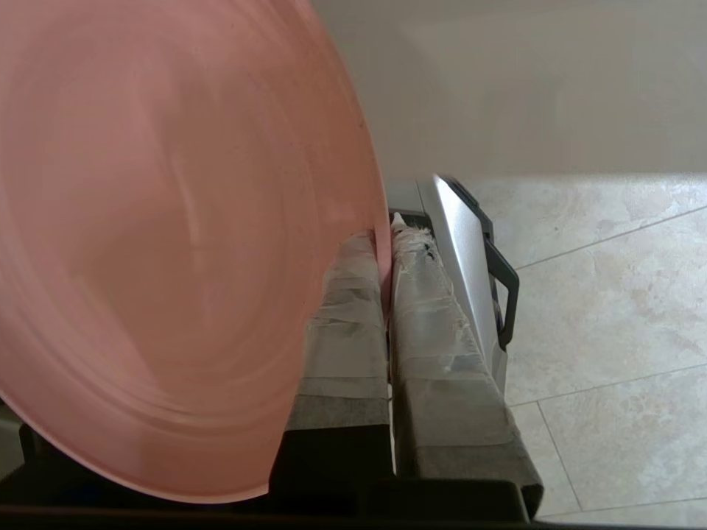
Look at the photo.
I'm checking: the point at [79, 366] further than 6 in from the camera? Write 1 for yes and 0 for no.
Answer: 1
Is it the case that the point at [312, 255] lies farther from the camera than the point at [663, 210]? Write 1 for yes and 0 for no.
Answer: 0
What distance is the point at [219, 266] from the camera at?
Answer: Estimated at 7.9 in.
